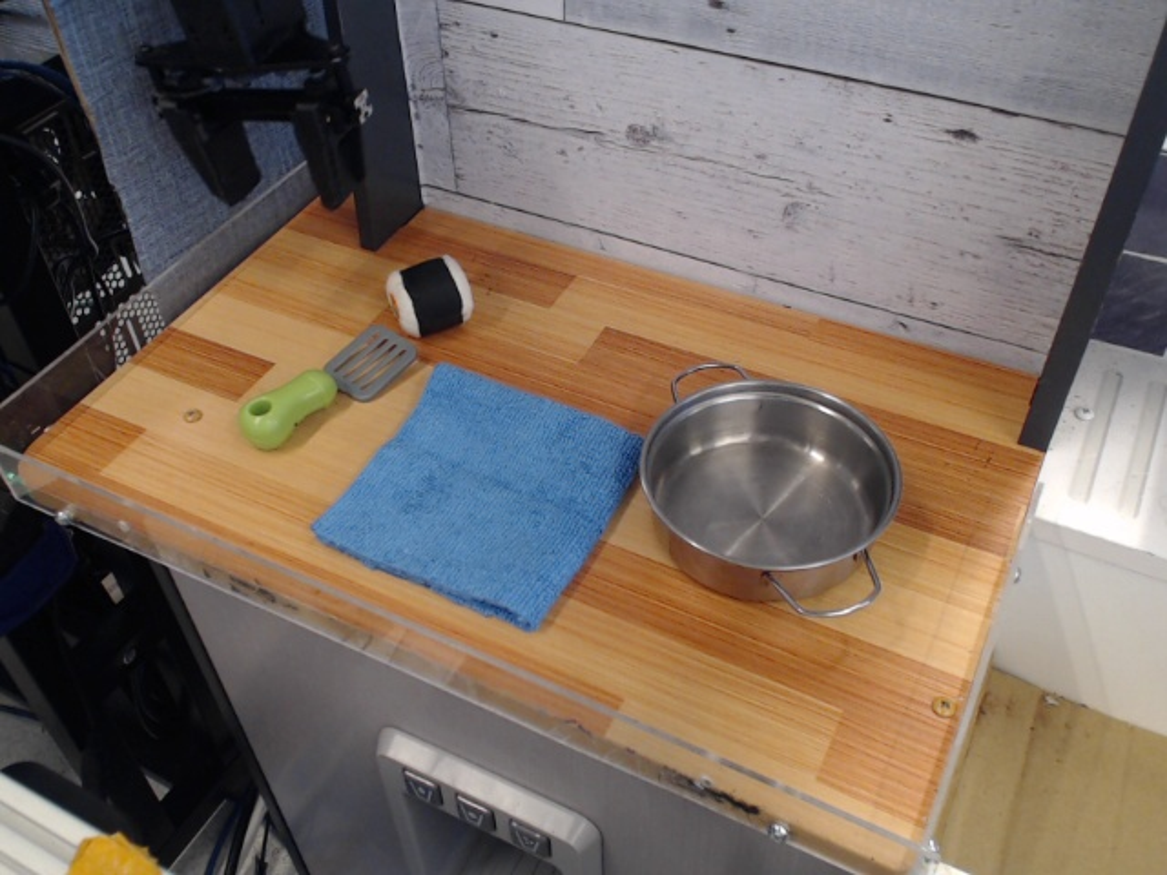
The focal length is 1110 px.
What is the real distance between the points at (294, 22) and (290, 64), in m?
0.036
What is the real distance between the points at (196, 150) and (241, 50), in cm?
6.0
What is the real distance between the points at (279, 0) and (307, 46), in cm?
2.4
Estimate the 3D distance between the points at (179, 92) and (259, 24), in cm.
5.3
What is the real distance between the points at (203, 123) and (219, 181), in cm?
2.6
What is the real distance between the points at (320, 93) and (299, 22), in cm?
4.2
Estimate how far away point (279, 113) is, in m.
0.456
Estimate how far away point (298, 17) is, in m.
0.459
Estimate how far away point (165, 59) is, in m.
0.456
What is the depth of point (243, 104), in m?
0.459
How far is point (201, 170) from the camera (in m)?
0.482
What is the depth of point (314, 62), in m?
0.429
